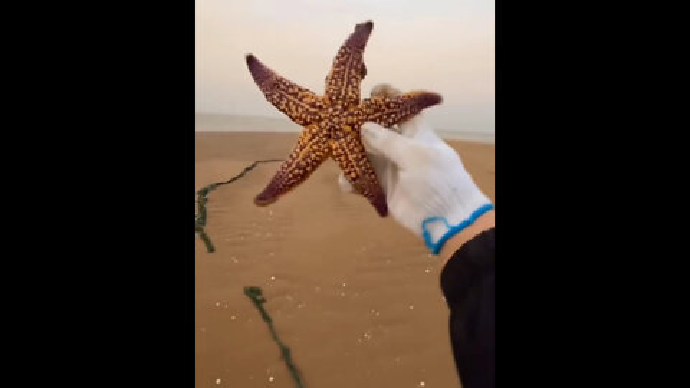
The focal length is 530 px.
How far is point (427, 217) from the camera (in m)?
0.53
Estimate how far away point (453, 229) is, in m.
0.50
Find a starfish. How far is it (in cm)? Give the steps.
Pixel: (334, 121)
Opposite edges: (266, 204), (373, 23)
Size in the image = sqrt((373 - 266)^2 + (204 - 23)^2) = 210 px
True size ≈ 21.2 cm
Distance from the camera = focal length * true size / size in the image = 530 * 21.2 / 210 = 53.5 cm
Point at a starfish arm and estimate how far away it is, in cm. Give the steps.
Pixel: (360, 170)
Opposite edges: (341, 132), (384, 216)
Size in the image = sqrt((384 - 341)^2 + (216 - 132)^2) = 94 px
True size ≈ 9.5 cm
Distance from the camera = focal length * true size / size in the image = 530 * 9.5 / 94 = 53.6 cm
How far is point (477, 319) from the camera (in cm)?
44.6
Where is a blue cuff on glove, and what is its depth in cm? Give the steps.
Pixel: (450, 229)
Opposite edges: (424, 240), (492, 206)
Size in the image = sqrt((492 - 424)^2 + (240 - 206)^2) = 76 px
True size ≈ 7.4 cm
Distance from the camera = focal length * true size / size in the image = 530 * 7.4 / 76 = 51.6 cm
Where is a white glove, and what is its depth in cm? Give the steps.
Pixel: (423, 180)
Opposite edges: (373, 91), (463, 227)
Size in the image = sqrt((463 - 373)^2 + (227 - 91)^2) = 163 px
True size ≈ 16.7 cm
Distance from the camera = focal length * true size / size in the image = 530 * 16.7 / 163 = 54.3 cm
